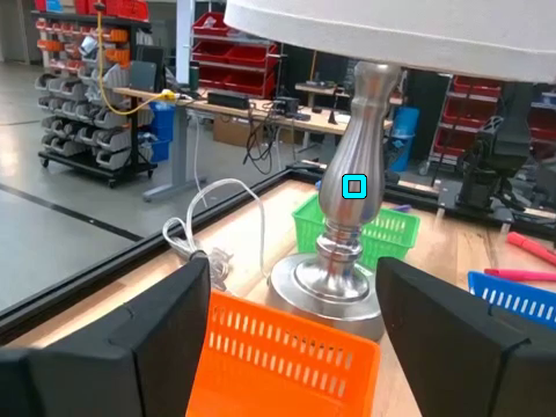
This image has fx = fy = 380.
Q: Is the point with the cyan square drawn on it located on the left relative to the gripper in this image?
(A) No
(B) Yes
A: A
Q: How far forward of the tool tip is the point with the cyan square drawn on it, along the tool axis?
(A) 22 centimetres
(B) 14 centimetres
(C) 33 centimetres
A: A
